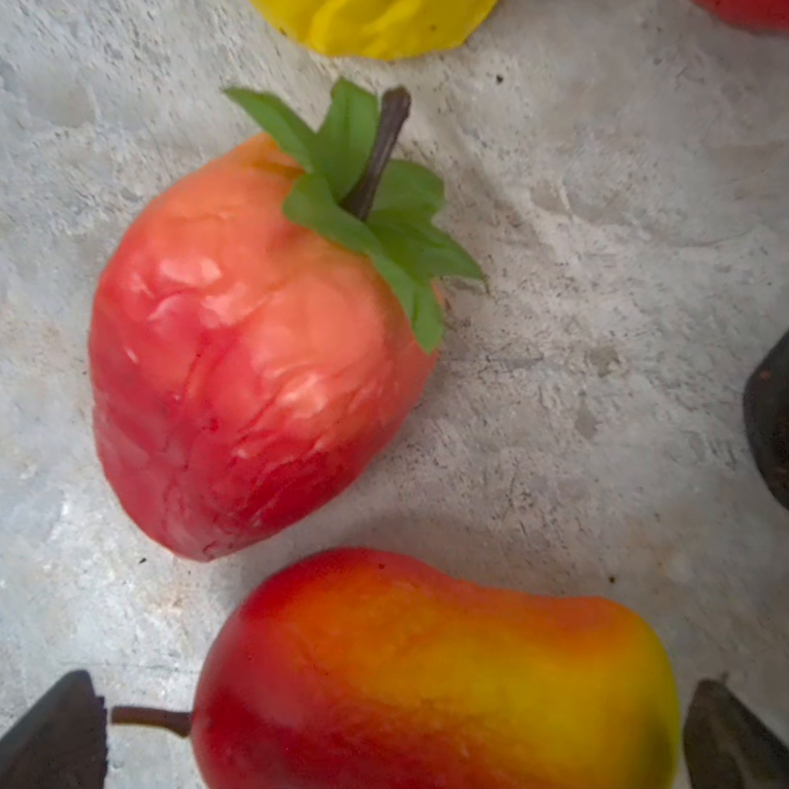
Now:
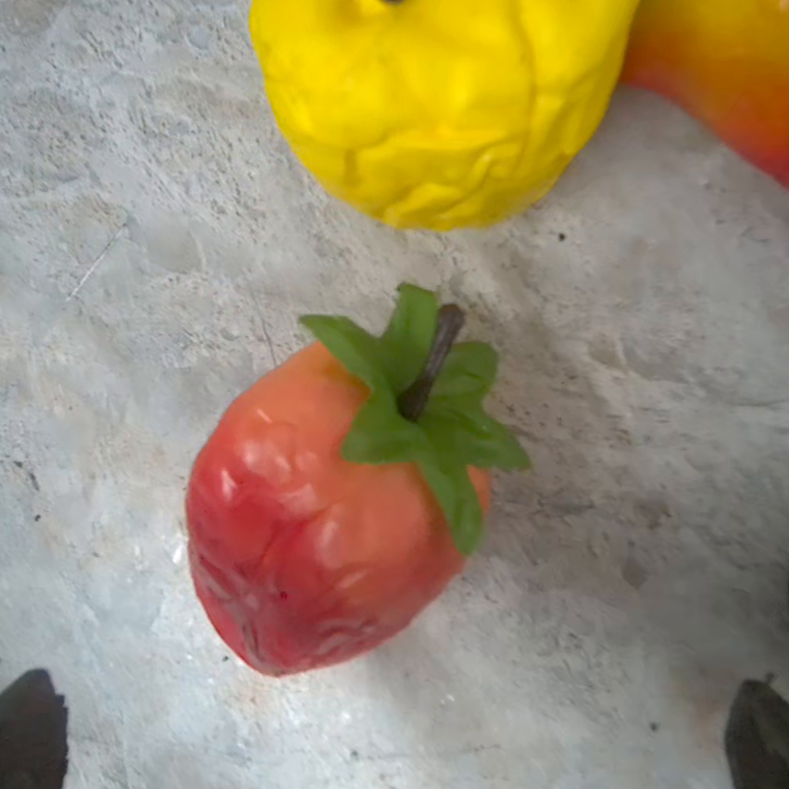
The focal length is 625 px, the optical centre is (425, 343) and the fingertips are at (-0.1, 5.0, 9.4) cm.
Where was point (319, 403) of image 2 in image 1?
[250, 194]
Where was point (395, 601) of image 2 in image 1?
[350, 423]
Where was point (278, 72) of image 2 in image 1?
out of view
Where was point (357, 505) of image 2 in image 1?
[301, 299]
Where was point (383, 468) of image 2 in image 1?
[329, 258]
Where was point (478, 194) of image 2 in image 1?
out of view
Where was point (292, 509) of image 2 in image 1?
[222, 315]
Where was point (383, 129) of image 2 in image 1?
out of view
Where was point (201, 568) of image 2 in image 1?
[110, 427]
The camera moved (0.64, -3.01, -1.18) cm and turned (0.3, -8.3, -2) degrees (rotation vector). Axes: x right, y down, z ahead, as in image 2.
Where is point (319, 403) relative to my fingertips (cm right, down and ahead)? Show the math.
In image 1: (250, 194)
Lens distortion: small
Corrected for the turn = (250, 194) rotated by (-0.3, 8.3, 2) degrees = (350, 197)
Parallax in y = 197 - 403 = -206 px
Pixels from centre = 197 - 343 = -146 px
Depth = (focal length * move down - pixels from centre * move ahead) / parallax = (625 * (-3.01) - (-146) * (-1.18)) / (-206) = (-1881.25 - 172.28) / (-206) = -2053.53 / (-206) = 10.0 cm
Right of the camera = (x - centre x) * depth / focal length = (319 - 425) * 10.0 / 625 = -1.7 cm
Down from the camera = (y - centre y) * depth / focal length = (403 - 343) * 10.0 / 625 = 1.0 cm
From the fingertips = (right, down, depth) - fingertips = (-1.7, 1.0, 10.0) - (-0.1, 5.0, 9.4) = (-1.6, -4.0, 0.6) cm
Between the fingers? no
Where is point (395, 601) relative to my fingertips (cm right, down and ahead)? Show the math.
In image 1: (350, 423)
Lens distortion: small
Corrected for the turn = (350, 423) rotated by (-0.3, 8.3, 2) degrees = (438, 425)
Parallax in y = 425 - 601 = -176 px
Pixels from centre = 425 - 343 = 82 px
Depth = (focal length * move down - pixels from centre * move ahead) / parallax = (625 * (-3.01) - 82 * (-1.18)) / (-176) = (-1881.25 - (-96.76)) / (-176) = -1784.49 / (-176) = 10.1 cm
Right of the camera: about -0.5 cm
Down from the camera: about 3.9 cm
From the fingertips = (right, down, depth) - fingertips = (-0.5, 3.9, 10.1) - (-0.1, 5.0, 9.4) = (-0.4, -1.1, 0.7) cm
Between the fingers? maybe
